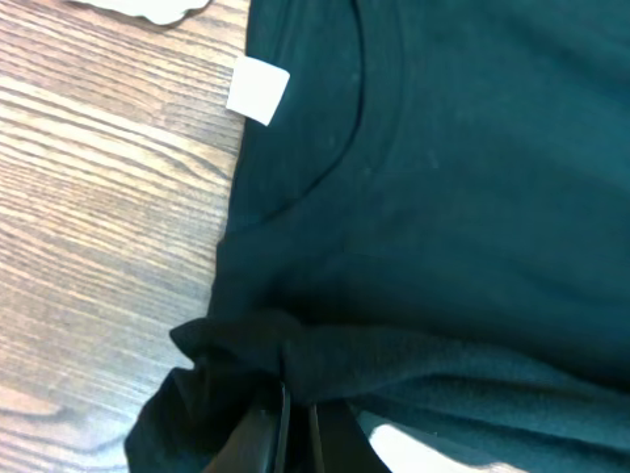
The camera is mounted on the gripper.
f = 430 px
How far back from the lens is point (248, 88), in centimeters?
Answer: Approx. 20.9 centimeters.
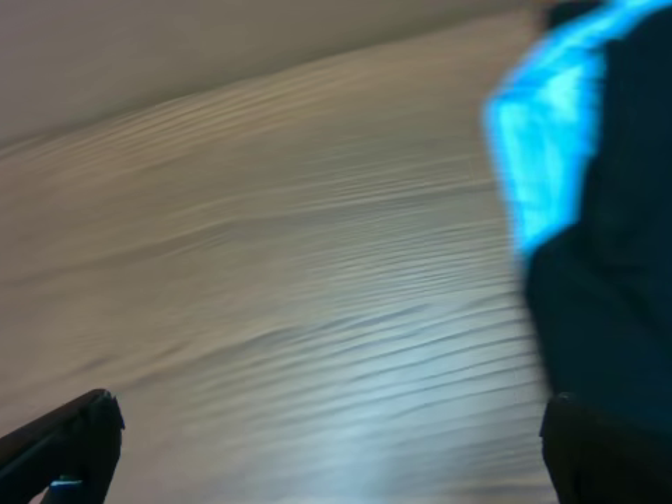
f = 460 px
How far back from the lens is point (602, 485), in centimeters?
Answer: Approx. 7.8 centimeters.
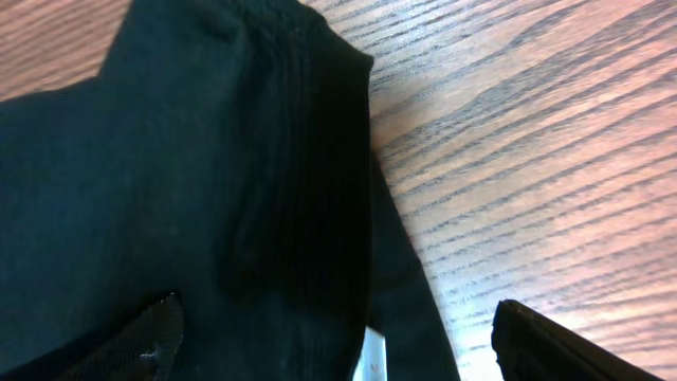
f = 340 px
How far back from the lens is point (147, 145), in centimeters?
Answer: Approx. 14.4 centimeters.
